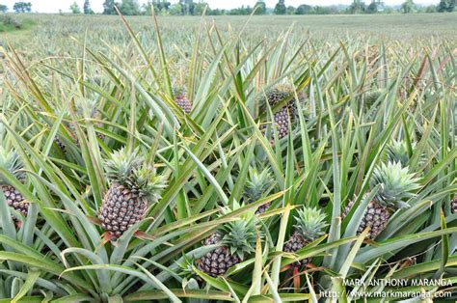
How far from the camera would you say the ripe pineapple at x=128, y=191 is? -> 161.4 cm
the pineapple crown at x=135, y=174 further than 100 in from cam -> no
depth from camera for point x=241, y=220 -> 162.8 cm
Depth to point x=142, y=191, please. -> 161.3 cm
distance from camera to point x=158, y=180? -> 161.8 cm
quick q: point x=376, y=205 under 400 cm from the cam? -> yes
